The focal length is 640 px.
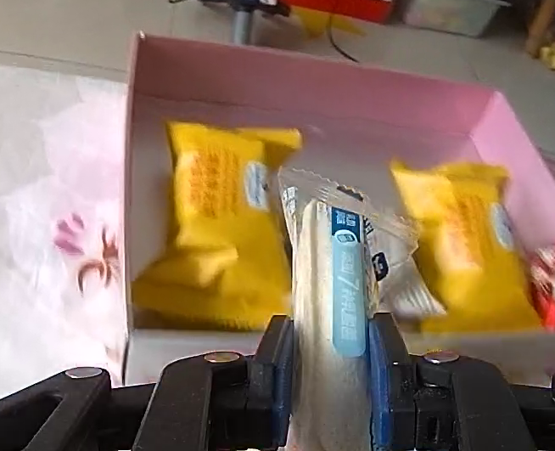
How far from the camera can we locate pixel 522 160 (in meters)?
0.384

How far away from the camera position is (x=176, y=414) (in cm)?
8.6

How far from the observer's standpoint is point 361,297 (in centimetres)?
14.1

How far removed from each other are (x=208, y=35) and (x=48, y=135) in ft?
2.306

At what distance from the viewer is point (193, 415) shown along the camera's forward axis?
85mm

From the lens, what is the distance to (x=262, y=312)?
0.877 feet

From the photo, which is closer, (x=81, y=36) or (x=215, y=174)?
(x=215, y=174)

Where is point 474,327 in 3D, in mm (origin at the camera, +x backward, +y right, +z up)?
(-289, 93, -50)

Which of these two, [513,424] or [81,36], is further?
[81,36]

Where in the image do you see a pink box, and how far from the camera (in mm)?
(305, 90), 386 mm

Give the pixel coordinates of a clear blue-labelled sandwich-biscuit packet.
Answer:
[339,268]

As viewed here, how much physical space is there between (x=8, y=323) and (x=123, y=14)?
82.1cm

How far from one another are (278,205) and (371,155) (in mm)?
120

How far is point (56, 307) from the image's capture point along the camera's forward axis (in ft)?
0.885

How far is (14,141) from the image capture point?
322mm

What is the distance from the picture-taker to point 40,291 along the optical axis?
273 millimetres

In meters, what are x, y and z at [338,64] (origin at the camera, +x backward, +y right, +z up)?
(-0.377, 0.036, 0.098)

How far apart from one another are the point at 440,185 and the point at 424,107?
0.101 meters

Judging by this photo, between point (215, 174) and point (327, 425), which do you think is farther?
point (215, 174)
